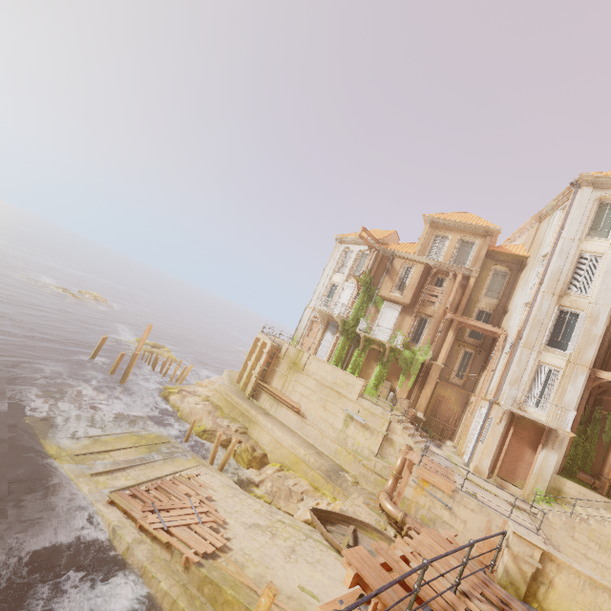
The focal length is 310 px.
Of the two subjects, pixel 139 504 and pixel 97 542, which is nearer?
pixel 97 542

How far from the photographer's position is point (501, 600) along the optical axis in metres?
6.05

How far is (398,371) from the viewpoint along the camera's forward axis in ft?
85.3

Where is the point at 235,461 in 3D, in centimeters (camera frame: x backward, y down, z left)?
(-2078, 1062, 477)

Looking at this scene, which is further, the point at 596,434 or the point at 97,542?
the point at 596,434

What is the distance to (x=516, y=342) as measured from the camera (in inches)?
782

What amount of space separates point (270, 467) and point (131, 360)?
48.0 feet

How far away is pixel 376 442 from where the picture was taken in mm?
19625

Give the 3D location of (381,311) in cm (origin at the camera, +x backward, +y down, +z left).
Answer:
(-2777, 56, -690)

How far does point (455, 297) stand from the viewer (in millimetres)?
25672

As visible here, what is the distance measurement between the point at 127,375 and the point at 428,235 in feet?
94.5

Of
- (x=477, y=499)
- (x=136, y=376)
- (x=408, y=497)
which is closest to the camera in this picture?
(x=477, y=499)

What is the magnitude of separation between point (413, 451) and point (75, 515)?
17.1 metres

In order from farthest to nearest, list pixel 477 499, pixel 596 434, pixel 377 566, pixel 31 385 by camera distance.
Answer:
pixel 31 385 > pixel 596 434 > pixel 477 499 > pixel 377 566

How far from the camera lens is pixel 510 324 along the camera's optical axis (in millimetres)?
23188

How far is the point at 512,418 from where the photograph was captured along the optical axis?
18828 mm

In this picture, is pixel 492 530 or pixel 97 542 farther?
pixel 492 530

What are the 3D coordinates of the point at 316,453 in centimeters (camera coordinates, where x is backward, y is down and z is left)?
(-2050, 996, -74)

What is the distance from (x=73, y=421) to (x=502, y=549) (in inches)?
829

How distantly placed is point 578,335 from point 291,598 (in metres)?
20.2

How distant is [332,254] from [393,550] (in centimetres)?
2936

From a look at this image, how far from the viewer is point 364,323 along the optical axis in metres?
26.4

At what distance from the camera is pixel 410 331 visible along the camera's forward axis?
87.0 ft
